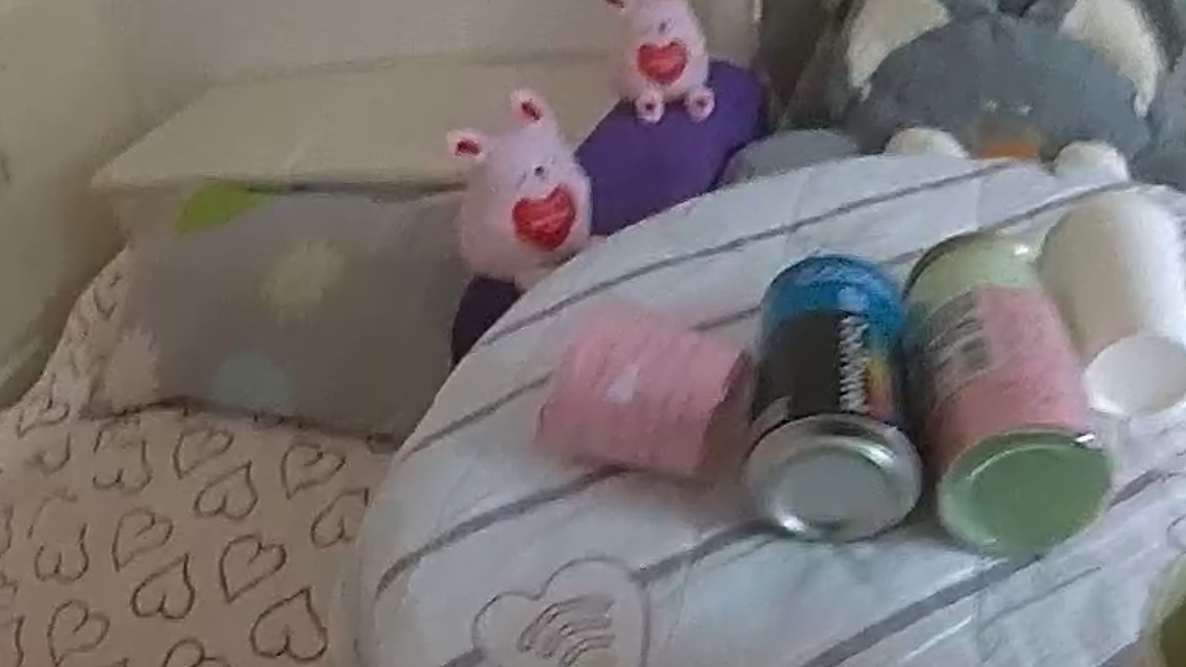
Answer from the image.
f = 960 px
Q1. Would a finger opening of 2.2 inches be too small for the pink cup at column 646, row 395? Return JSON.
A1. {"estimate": true}

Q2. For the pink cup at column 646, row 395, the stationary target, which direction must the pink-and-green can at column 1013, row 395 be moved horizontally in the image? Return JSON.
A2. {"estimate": "left"}

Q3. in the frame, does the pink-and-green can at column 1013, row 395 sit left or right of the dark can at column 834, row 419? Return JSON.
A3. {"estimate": "right"}

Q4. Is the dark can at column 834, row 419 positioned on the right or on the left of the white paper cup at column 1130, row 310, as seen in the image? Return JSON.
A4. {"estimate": "left"}

